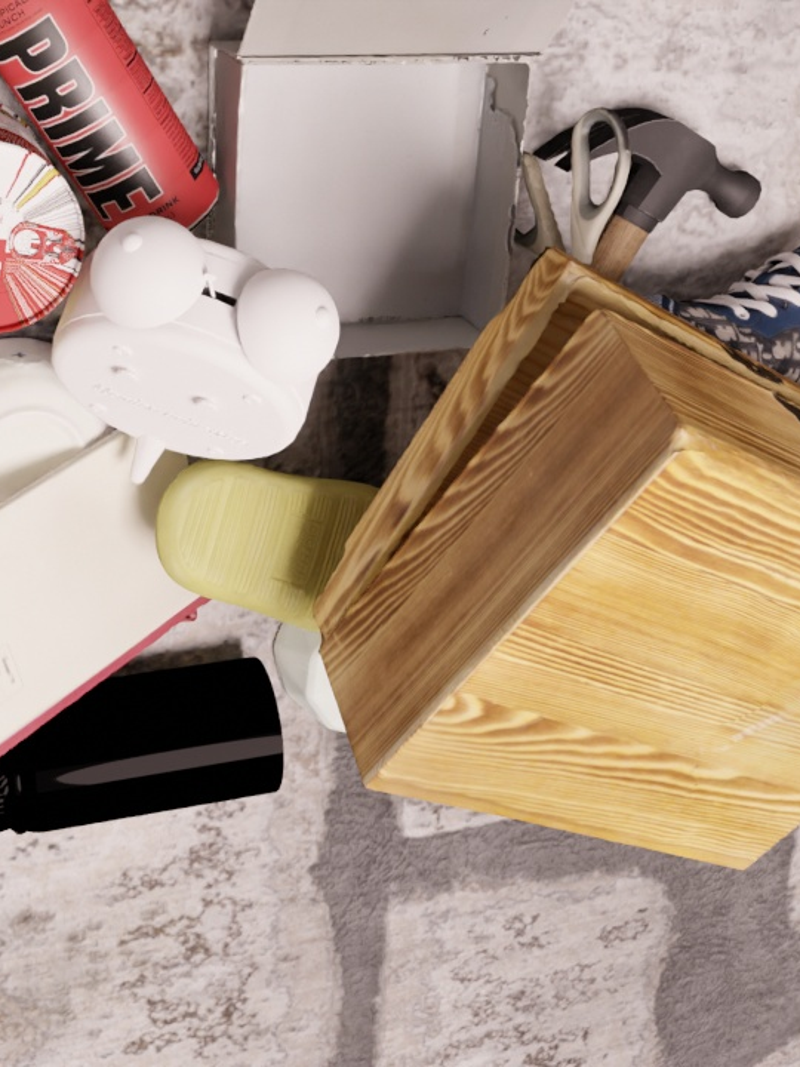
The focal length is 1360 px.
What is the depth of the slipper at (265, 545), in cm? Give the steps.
Edges: (160, 498), (340, 558)
Physical size across the line of sight ≈ 11.0 cm
Apparent size = √((340 - 160)² + (558 - 498)²) = 190 px
Depth = focal length × physical size / apparent size = 1360 × 11.0 / 190 = 78.7 cm
